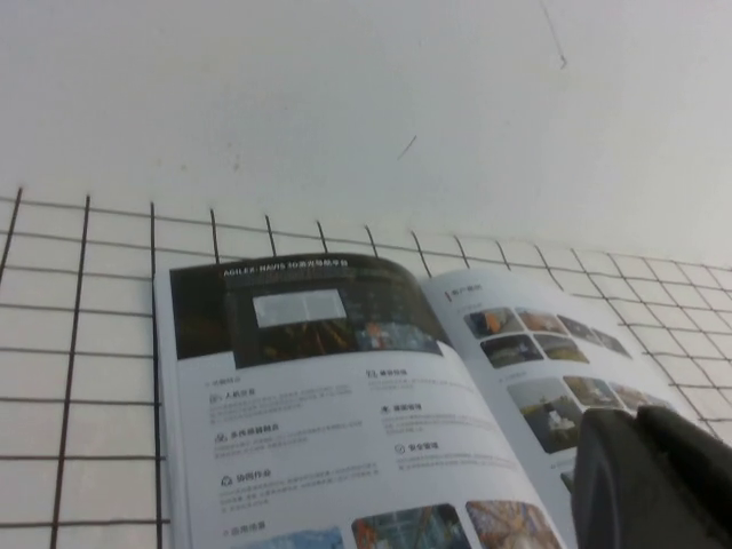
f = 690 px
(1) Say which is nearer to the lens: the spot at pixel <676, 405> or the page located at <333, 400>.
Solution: The page located at <333, 400>
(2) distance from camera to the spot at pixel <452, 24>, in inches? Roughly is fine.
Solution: About 22 in
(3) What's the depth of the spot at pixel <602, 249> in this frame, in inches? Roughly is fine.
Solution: About 31 in
